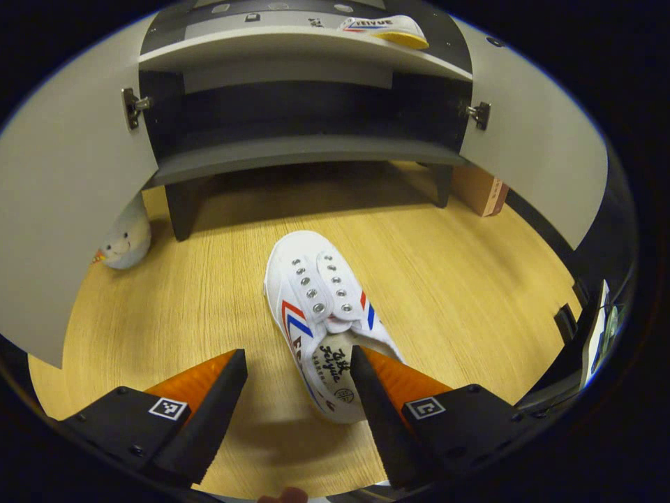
Pixel [333, 142] and pixel [413, 179]: which is further from the camera?
pixel [413, 179]
Pixel [356, 107]: less than 90 centimetres from camera? Reply YES or NO.
YES.
Depth of pixel [229, 126] from the viewer, in centimeters? Leave out the unit.
32.9
how far between pixel [348, 229] and pixel [229, 126]
(in centimeters) Leave out the unit.
31.8
Say the depth of pixel [348, 229]. (in centimeters) Leave out the unit.
31.5
Guess how far pixel [356, 221] is from the lens. (in centimeters) Leave out the unit.
33.1
What depth would a depth sensor at the camera report for pixel [433, 233], in centimeters? Leave out the unit.
33.7
